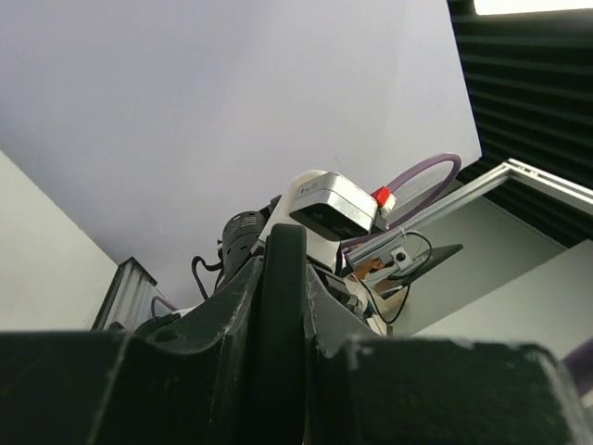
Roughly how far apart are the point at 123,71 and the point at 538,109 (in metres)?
2.566

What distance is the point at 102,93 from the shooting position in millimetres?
686

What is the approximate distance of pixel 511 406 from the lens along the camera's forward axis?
3.0 centimetres

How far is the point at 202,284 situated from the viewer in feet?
3.040

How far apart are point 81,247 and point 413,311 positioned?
8.722 ft

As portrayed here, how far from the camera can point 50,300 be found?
0.568 meters

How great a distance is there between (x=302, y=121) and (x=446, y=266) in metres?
2.661

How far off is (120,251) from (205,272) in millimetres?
202

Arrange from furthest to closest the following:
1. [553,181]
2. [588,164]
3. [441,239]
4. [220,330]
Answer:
[441,239], [588,164], [553,181], [220,330]

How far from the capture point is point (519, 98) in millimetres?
2483

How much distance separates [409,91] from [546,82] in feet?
6.328

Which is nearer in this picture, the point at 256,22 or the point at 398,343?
the point at 398,343

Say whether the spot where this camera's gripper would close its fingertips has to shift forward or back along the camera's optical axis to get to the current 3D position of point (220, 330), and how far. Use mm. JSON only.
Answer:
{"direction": "back", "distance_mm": 70}

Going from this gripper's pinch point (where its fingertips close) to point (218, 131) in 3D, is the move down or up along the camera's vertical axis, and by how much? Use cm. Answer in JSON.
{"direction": "up", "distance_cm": 22.2}

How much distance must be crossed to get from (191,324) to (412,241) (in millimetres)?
921

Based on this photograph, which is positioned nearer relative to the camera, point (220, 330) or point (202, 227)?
point (220, 330)

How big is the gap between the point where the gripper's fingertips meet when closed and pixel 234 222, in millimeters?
196

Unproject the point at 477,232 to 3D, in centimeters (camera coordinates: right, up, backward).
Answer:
(163.4, -5.0, -323.4)

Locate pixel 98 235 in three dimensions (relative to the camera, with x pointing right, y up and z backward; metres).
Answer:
(-0.435, -0.021, -0.805)

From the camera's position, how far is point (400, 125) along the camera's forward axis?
0.896m

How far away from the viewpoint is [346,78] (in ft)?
2.648

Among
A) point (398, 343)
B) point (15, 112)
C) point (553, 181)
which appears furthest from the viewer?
point (553, 181)

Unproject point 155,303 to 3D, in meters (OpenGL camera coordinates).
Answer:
(-0.327, -0.180, -0.852)

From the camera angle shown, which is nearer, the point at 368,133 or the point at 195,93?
the point at 195,93

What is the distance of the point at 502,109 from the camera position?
8.909 feet

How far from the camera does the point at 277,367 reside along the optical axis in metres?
0.085

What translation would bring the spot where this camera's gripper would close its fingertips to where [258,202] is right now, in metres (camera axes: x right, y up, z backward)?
(-0.083, 0.075, -0.729)
